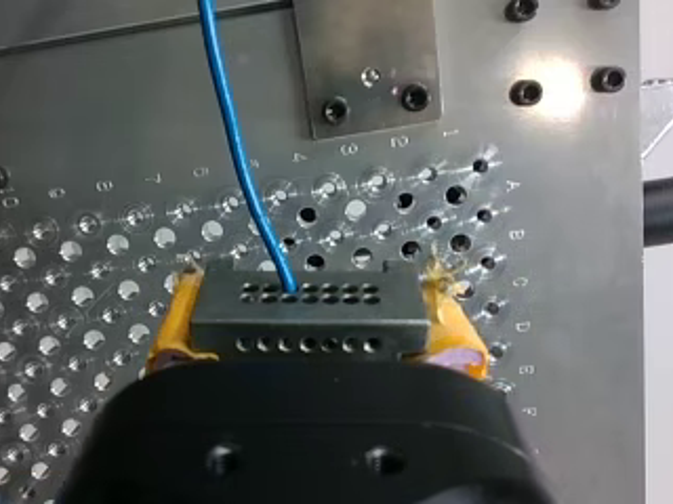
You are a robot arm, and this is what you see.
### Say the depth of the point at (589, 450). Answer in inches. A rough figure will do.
about 11 in

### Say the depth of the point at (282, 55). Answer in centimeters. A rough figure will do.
about 24 cm

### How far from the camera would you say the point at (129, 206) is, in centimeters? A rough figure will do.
about 26 cm

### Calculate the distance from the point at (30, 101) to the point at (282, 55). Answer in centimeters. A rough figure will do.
about 10 cm

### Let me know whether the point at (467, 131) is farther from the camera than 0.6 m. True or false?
false

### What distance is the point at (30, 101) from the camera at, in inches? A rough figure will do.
about 10 in

